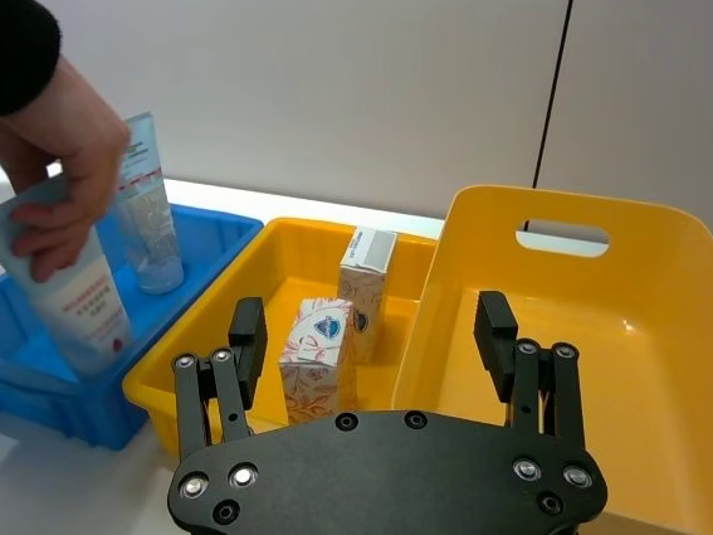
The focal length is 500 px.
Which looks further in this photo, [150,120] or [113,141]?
[150,120]

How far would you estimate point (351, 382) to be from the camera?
0.308m

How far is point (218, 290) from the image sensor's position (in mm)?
362

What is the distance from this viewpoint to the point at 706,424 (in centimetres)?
28.9

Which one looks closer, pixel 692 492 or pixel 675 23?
pixel 692 492

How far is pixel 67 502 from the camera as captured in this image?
297 millimetres

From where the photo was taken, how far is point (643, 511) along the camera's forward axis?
10.97 inches

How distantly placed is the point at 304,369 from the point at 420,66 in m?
0.338

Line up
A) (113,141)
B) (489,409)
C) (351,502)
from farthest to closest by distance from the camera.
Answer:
(489,409), (113,141), (351,502)

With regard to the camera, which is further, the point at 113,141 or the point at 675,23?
the point at 675,23

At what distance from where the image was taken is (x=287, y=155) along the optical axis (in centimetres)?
57.8

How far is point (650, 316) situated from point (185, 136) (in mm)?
537

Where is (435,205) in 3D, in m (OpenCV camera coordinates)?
(0.088, -0.069, 0.550)

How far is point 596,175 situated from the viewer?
472mm

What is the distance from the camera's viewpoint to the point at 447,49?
45.4cm

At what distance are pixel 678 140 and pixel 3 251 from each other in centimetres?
51.4

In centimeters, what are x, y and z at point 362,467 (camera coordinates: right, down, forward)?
(0.1, 4.5, 11.3)

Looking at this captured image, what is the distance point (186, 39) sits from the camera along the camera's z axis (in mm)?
537

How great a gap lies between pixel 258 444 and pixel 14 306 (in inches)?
14.41

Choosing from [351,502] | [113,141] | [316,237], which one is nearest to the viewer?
[351,502]

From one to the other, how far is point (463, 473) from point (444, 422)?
1.5 cm

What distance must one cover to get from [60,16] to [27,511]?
21.59 inches

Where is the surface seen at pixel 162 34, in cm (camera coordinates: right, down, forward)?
(-21.8, -26.2, 54.3)
